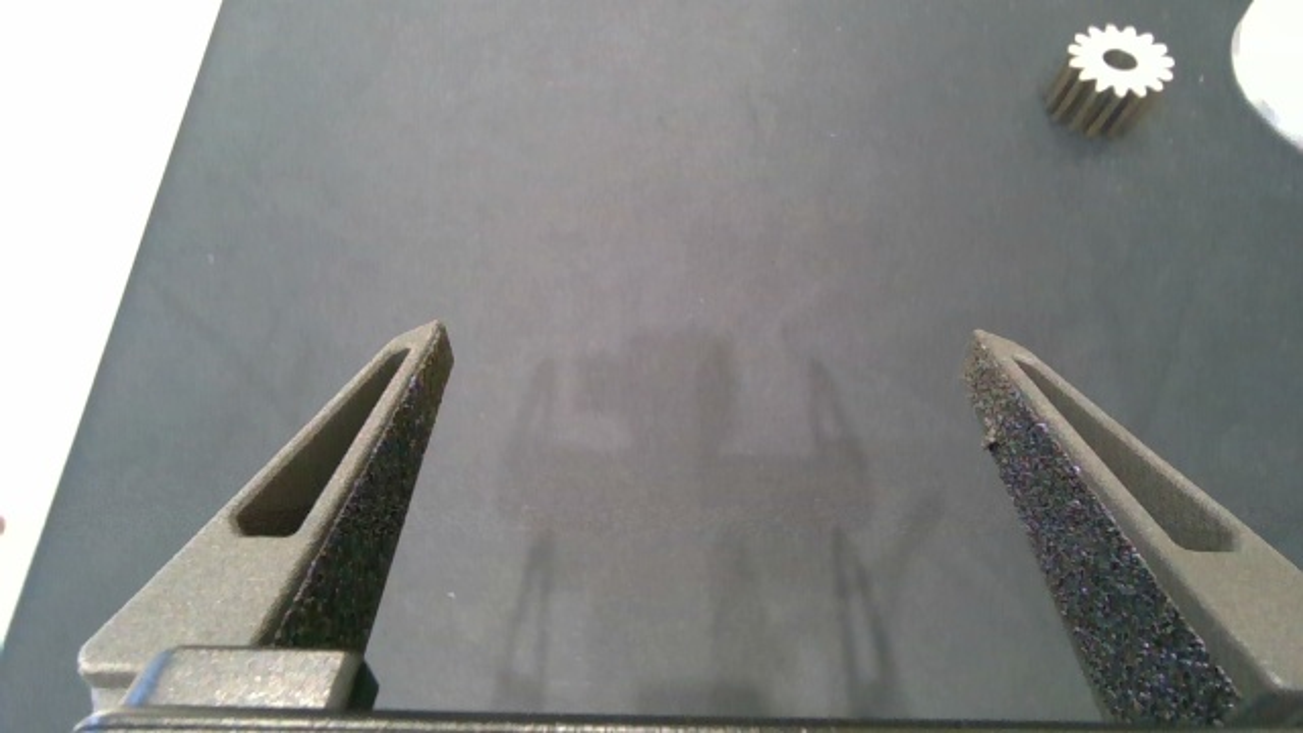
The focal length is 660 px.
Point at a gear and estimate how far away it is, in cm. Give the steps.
Position in the image: (1120, 64)
Endpoints: (1066, 62), (1151, 99)
Size in pixels = √((1151 - 1066)² + (99 - 62)²) = 93 px
True size ≈ 3.8 cm
Depth = focal length · true size / size in pixels = 660 · 3.8 / 93 = 27.0 cm
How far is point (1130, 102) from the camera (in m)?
0.284
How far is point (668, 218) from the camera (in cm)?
29.3
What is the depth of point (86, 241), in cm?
30.4
